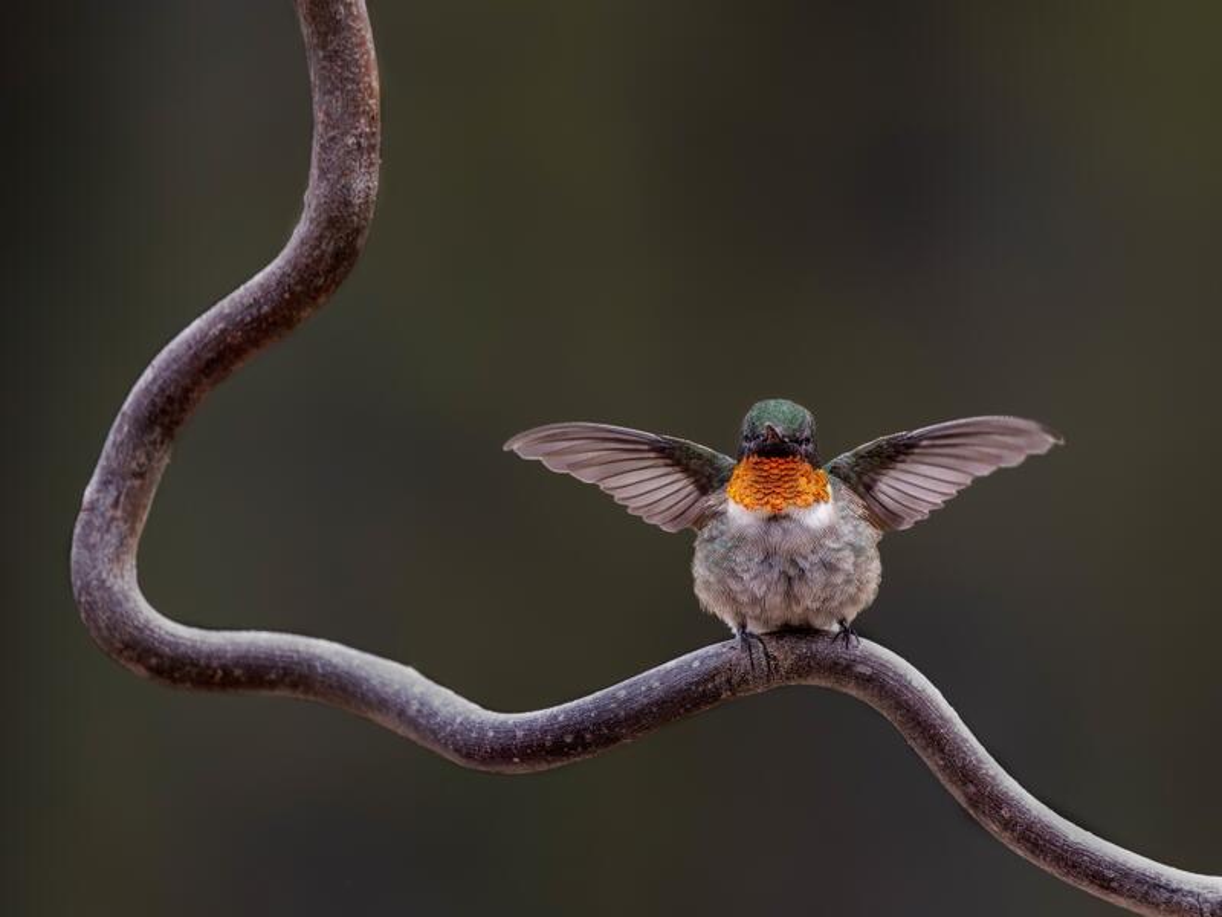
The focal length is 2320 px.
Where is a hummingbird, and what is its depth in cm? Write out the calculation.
Location: (784, 505)
Edges: (509, 450), (1059, 440)
Apparent size = √((1059 - 509)² + (450 - 440)²) = 550 px
Real size ≈ 9.5 cm
Depth = focal length · real size / apparent size = 2320 · 9.5 / 550 = 40.1 cm
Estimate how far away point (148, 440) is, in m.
0.40
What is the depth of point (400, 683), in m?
0.39
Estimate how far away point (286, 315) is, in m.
0.39
